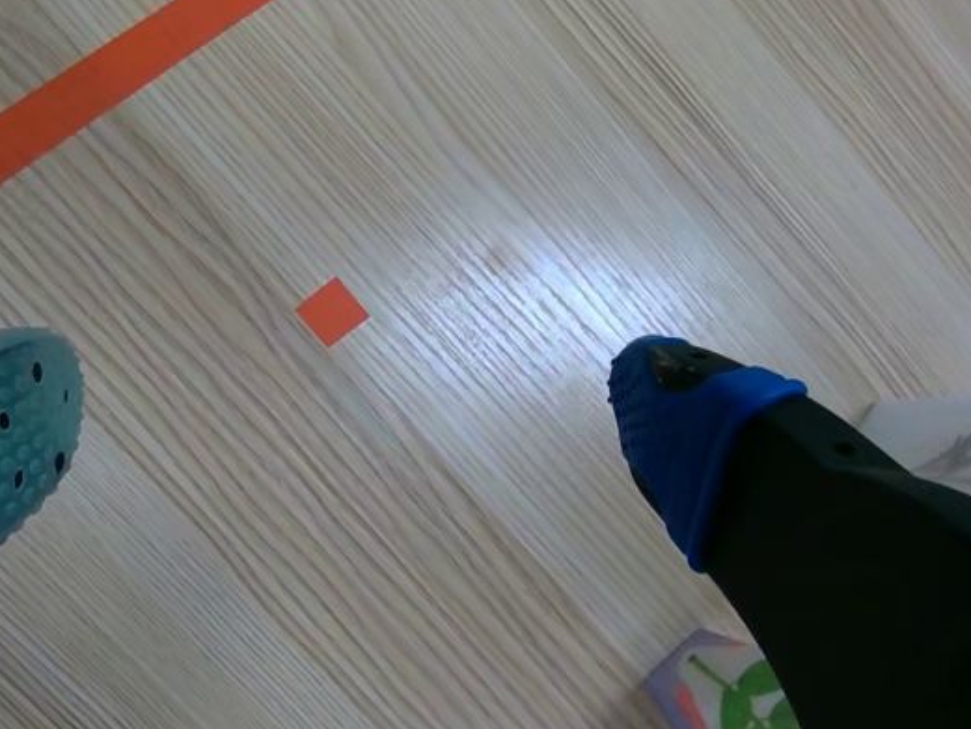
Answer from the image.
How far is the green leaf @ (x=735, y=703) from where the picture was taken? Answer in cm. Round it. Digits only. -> 24
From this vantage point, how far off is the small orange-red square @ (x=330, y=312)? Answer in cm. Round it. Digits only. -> 27
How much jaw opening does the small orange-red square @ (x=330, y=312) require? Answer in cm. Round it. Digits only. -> 2
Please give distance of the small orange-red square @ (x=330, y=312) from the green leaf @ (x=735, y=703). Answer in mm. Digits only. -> 192
